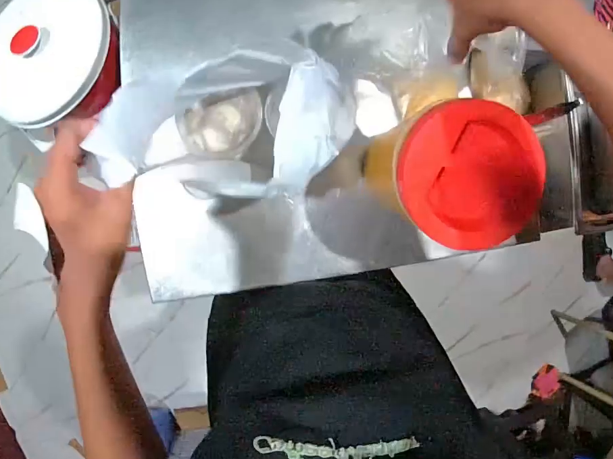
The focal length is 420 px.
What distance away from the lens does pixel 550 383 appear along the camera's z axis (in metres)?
1.695

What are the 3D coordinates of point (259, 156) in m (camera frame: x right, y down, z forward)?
(-0.070, -0.109, 0.609)

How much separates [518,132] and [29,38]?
2.295 ft

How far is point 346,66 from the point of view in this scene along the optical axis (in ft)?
1.957

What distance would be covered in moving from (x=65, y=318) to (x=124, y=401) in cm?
8.5

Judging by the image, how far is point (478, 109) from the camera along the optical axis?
376mm

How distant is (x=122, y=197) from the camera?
29.2 cm

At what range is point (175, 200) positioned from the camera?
2.079ft

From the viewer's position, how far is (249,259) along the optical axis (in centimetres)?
64.6

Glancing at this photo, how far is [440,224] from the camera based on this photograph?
0.417 m

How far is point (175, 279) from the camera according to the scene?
0.628m

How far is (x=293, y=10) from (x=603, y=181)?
566 mm

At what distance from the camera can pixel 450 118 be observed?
1.246 feet

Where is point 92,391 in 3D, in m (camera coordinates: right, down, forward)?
(-0.179, 0.132, 0.292)

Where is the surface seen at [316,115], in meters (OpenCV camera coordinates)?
(0.011, -0.132, 0.468)
